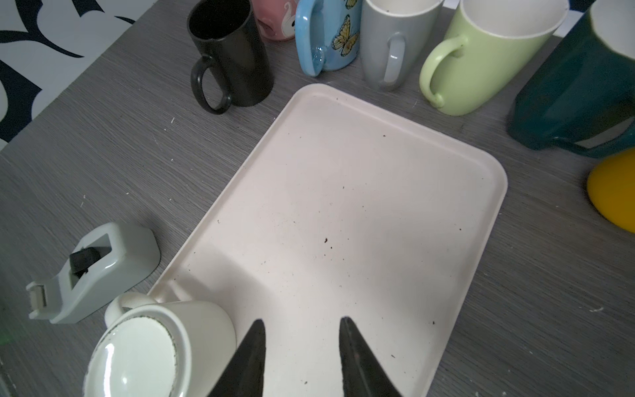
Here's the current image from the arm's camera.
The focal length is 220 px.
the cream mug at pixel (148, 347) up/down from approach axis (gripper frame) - Down: 0.070 m
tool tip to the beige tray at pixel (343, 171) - 0.201 m
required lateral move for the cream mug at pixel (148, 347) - Left
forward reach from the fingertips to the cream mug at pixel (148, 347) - 0.034 m
